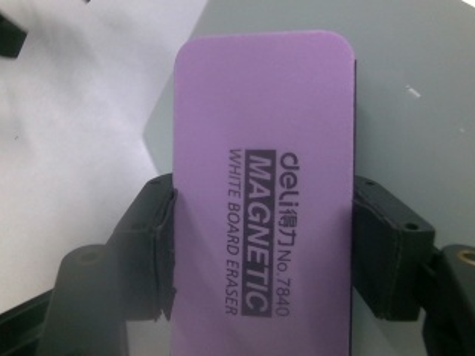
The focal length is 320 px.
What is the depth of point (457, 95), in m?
0.09
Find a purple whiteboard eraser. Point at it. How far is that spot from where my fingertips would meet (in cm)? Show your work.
Where the fingertips would meet: pixel (255, 196), depth ≈ 11.2 cm
Purple whiteboard eraser: pixel (263, 125), depth ≈ 8.4 cm
Ahead = object depth − fingertip depth = 8.4 − 11.2 = -2.8 cm
Right of the fingertips ≈ 0.0 cm
Down from the fingertips ≈ -2.0 cm
Total distance = √(ahead² + right² + down²) = √((-2.8)² + 0.0² + (-2.0)²) = 3.4 cm
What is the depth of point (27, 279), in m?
0.14
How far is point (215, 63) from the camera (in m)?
0.09
